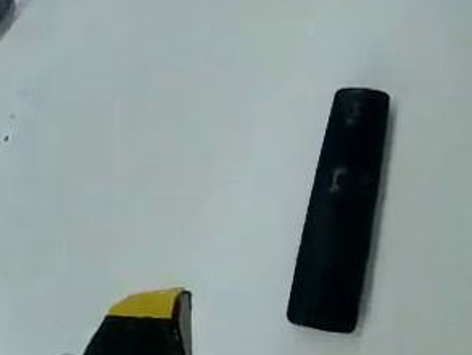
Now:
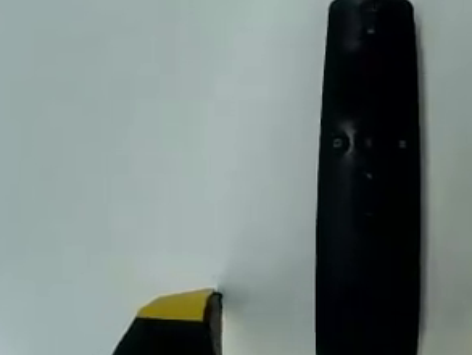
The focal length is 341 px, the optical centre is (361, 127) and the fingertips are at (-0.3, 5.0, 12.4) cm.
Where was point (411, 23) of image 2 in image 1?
[386, 110]
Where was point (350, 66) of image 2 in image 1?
[343, 136]
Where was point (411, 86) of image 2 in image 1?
[379, 147]
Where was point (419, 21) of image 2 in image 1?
[394, 108]
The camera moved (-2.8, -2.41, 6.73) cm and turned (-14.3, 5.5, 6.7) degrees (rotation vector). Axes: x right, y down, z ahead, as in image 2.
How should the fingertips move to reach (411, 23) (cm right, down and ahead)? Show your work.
Match in image 1: (386, 110)
Lens distortion: small
With the camera's turn undone = (386, 110) rotated by (14.3, -5.5, -6.7) degrees = (346, 21)
Shift in x = 346 - 411 = -65 px
Pixels from centre = 346 - 361 = -15 px
Depth = (focal length * move right - pixels from centre * move ahead) / shift = (341 * (-2.8) - (-15) * 6.73) / (-65) = (-954.8 - (-100.95)) / (-65) = -853.85 / (-65) = 13.1 cm
Right of the camera: about 2.0 cm
Down from the camera: about -4.2 cm
Offset = (right, down, depth) - fingertips = (2.0, -4.2, 13.1) - (-0.3, 5.0, 12.4) = (2.3, -9.2, 0.7) cm
Between the fingers? no
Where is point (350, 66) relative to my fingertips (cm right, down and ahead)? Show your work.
Match in image 1: (343, 136)
Lens distortion: small
With the camera's turn undone = (343, 136) rotated by (14.3, -5.5, -6.7) degrees = (305, 54)
Shift in x = 305 - 350 = -45 px
Pixels from centre = 305 - 361 = -56 px
Depth = (focal length * move right - pixels from centre * move ahead) / shift = (341 * (-2.8) - (-56) * 6.73) / (-45) = (-954.8 - (-376.88)) / (-45) = -577.92 / (-45) = 12.8 cm
Right of the camera = (x - centre x) * depth / focal length = (350 - 361) * 12.8 / 341 = -0.4 cm
Down from the camera = (y - centre y) * depth / focal length = (66 - 127) * 12.8 / 341 = -2.3 cm
Offset = (right, down, depth) - fingertips = (-0.4, -2.3, 12.8) - (-0.3, 5.0, 12.4) = (-0.1, -7.3, 0.4) cm
Between the fingers? no
